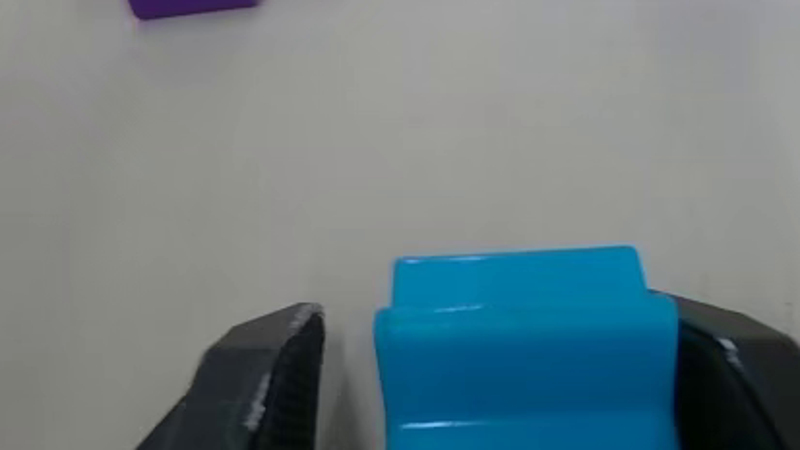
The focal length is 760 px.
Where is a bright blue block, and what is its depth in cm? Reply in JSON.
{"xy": [529, 390], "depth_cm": 8.2}
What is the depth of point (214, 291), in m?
0.118
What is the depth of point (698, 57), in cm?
13.3
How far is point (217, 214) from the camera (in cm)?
12.9
